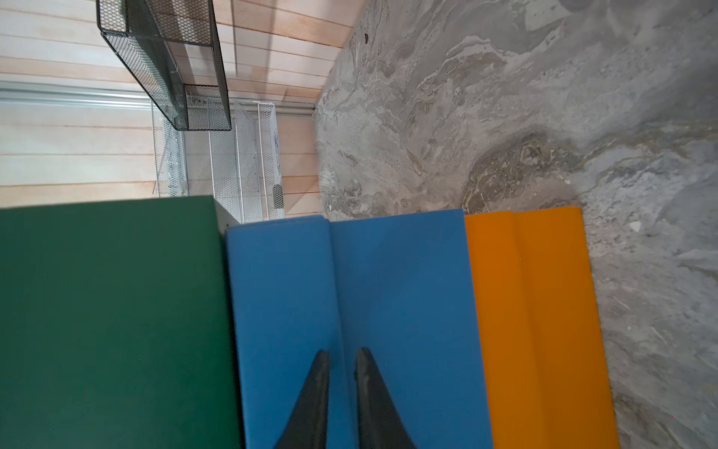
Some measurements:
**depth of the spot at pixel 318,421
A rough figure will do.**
approximately 63 millimeters

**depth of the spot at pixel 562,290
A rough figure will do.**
approximately 172 millimeters

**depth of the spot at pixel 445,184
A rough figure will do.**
approximately 317 millimeters

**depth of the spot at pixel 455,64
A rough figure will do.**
approximately 283 millimeters

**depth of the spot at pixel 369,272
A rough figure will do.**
approximately 113 millimeters

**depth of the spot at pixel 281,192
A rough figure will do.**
approximately 773 millimeters

